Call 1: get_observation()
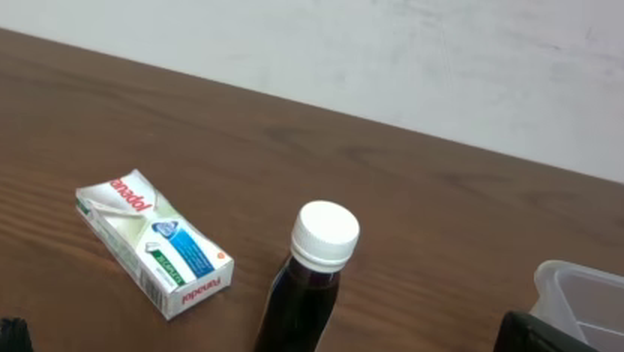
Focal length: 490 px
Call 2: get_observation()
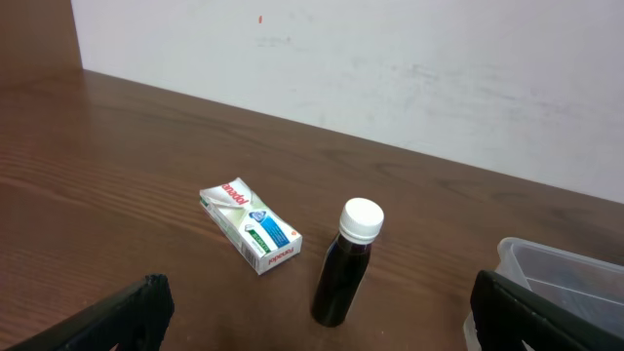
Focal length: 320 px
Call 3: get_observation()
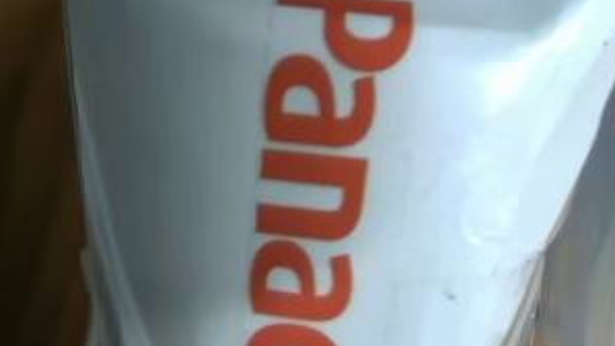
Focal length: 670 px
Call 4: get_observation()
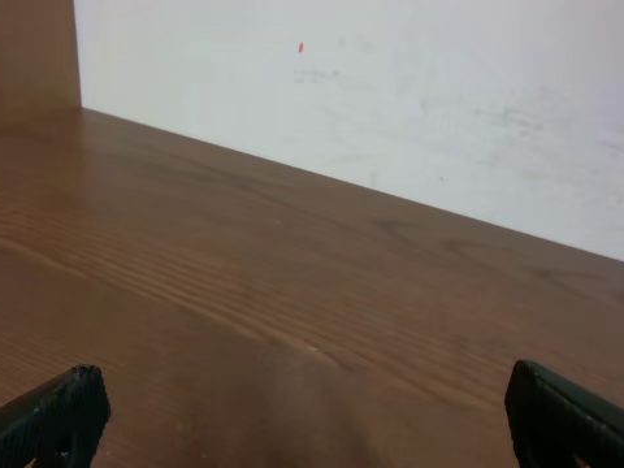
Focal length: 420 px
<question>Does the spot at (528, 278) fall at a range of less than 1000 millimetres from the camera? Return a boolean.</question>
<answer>True</answer>
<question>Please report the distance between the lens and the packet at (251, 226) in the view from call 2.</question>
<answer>303 millimetres</answer>
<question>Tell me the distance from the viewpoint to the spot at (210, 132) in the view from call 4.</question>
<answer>645 millimetres</answer>
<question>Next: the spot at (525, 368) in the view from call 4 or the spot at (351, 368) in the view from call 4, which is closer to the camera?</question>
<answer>The spot at (525, 368) in the view from call 4</answer>
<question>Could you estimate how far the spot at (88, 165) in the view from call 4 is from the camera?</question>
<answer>521 millimetres</answer>
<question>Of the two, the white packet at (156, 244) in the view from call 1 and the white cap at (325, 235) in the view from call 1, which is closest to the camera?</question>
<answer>The white cap</answer>
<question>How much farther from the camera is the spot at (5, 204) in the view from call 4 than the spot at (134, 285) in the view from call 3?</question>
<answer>352 millimetres</answer>
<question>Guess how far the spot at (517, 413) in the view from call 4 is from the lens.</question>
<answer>92 millimetres</answer>
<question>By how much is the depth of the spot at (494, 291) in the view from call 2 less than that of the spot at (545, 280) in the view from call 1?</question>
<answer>176 millimetres</answer>
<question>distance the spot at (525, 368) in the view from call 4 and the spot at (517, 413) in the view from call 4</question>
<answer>11 millimetres</answer>
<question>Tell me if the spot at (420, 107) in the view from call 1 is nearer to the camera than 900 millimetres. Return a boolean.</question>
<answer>True</answer>
